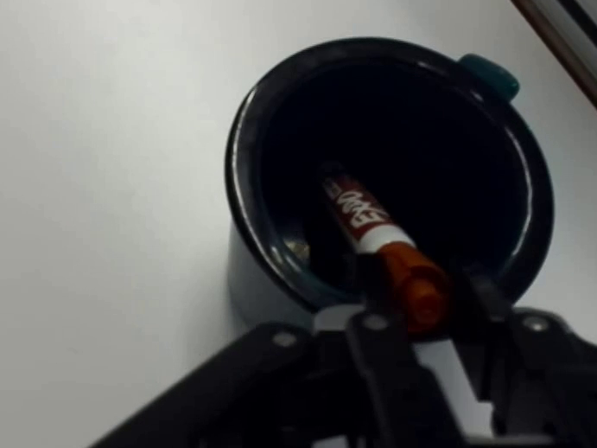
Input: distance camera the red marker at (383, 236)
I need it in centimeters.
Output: 19.0 centimeters or so.
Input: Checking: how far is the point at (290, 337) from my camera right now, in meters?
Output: I'd estimate 0.120 meters.
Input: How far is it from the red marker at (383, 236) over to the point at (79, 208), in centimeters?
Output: My estimate is 14.6 centimeters.
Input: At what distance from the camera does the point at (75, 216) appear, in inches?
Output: Somewhere near 10.7 inches.
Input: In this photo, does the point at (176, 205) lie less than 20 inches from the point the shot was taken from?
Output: Yes
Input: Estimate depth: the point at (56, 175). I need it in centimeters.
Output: It's about 27.8 centimeters away.
